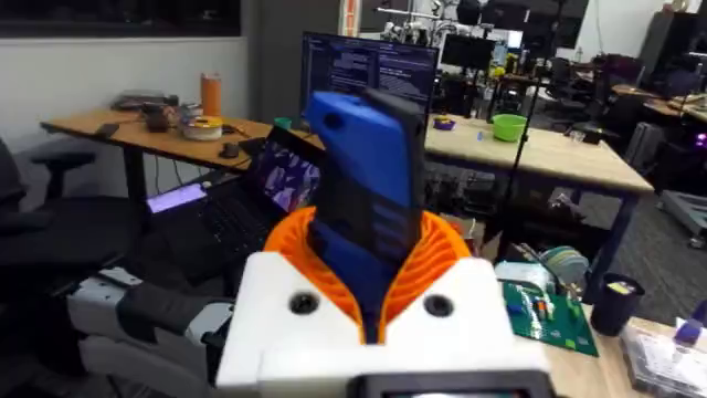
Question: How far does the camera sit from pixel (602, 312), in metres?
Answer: 0.744m

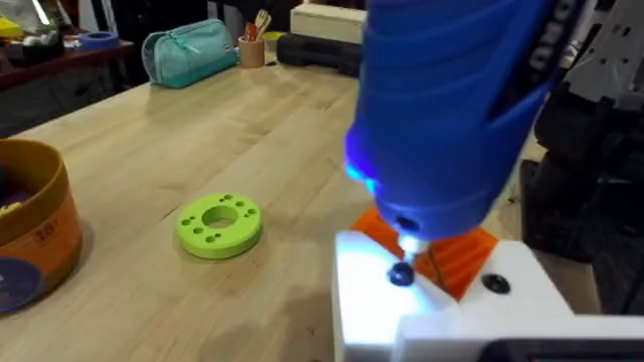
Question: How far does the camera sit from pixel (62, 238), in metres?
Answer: 0.318m

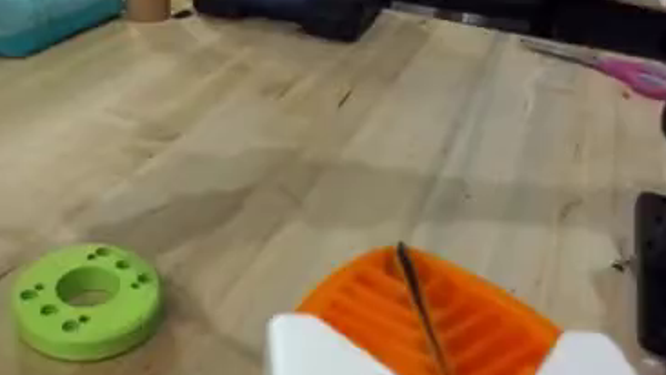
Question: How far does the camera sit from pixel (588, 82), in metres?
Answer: 0.826m

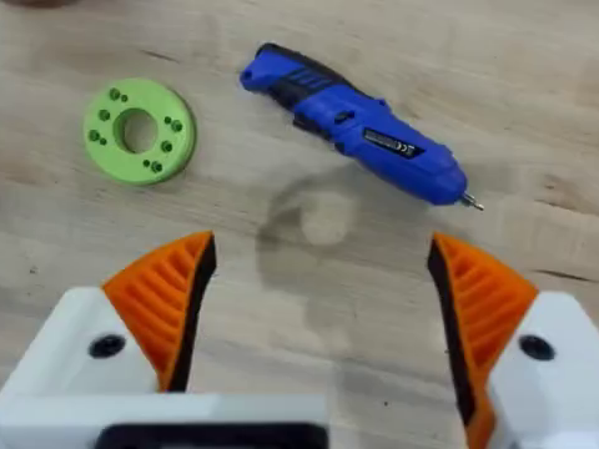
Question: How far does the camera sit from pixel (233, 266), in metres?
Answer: 0.407m

